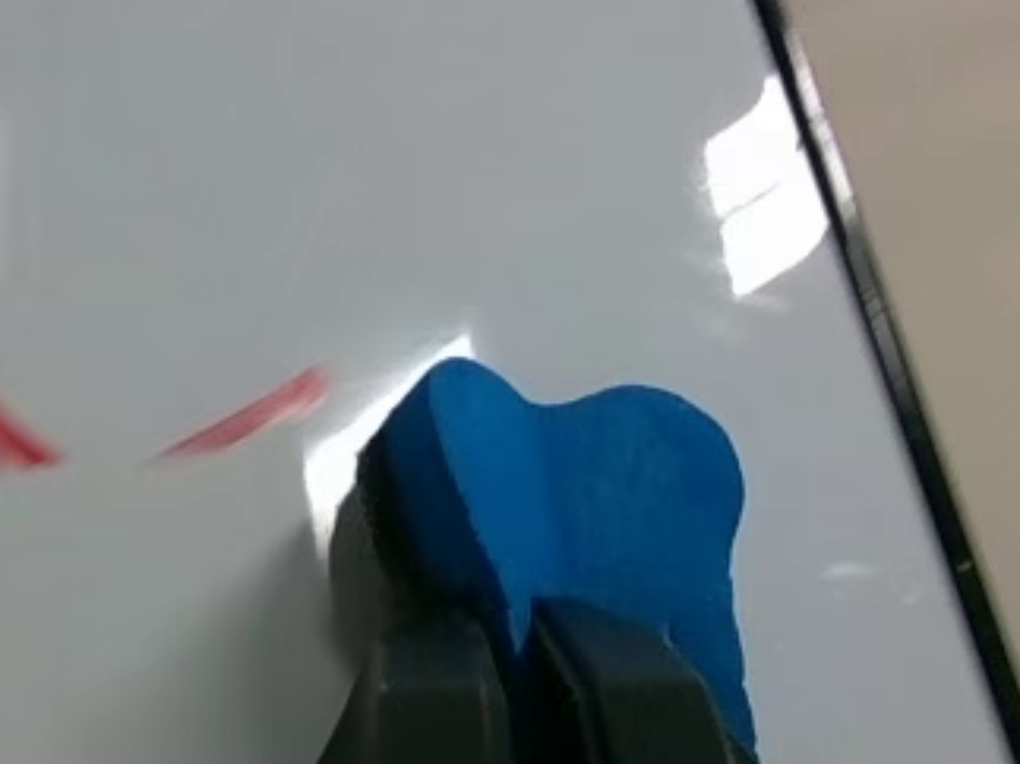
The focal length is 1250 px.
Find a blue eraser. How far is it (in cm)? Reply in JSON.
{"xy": [601, 500], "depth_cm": 11.3}
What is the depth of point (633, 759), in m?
0.070
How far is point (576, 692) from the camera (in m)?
0.074
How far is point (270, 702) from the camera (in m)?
0.107
